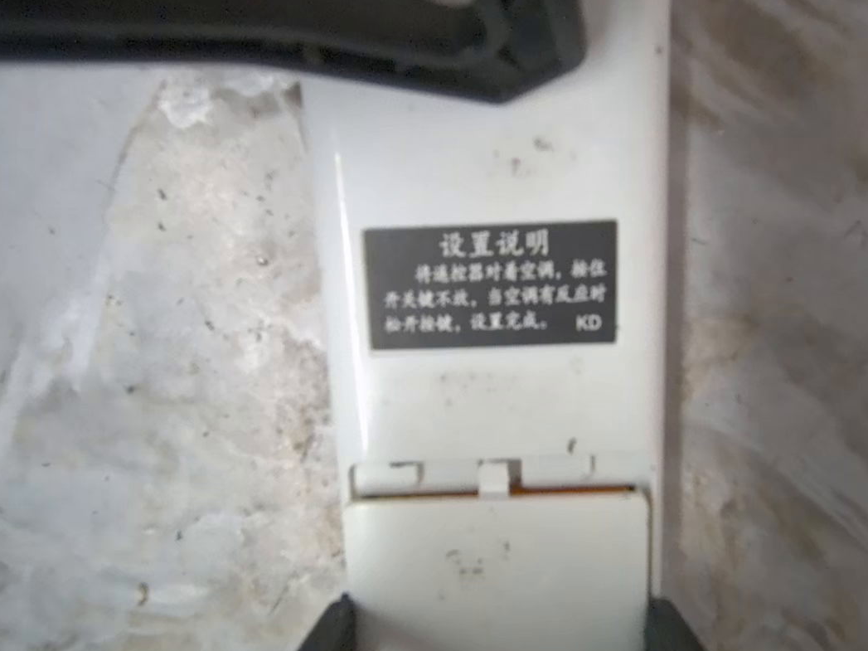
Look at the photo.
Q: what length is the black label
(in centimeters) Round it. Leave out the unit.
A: 4
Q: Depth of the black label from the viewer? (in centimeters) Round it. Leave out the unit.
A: 8
